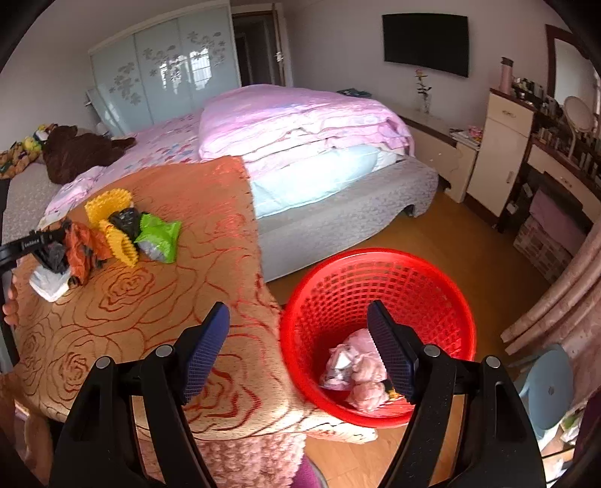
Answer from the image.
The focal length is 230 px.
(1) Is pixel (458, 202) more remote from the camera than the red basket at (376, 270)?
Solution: Yes
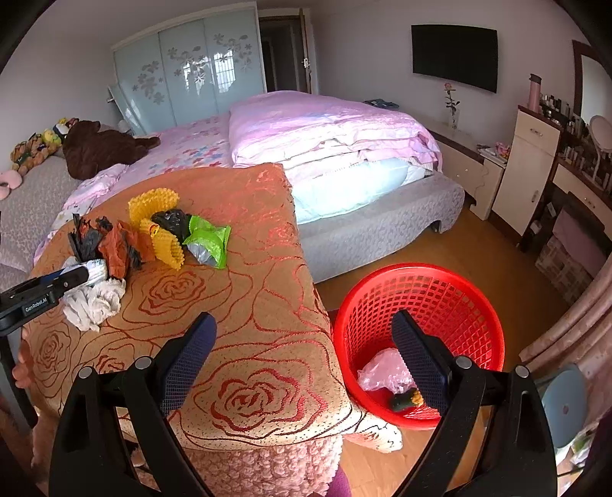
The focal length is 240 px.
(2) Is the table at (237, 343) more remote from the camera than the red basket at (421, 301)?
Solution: No
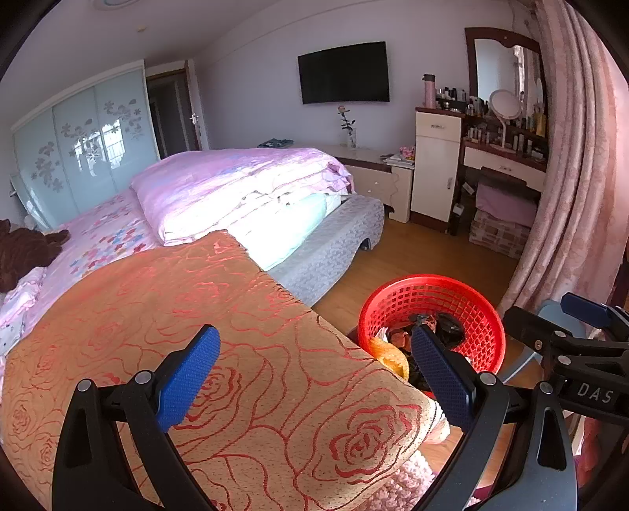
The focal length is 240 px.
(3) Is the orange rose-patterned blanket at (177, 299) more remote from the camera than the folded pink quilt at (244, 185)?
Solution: No
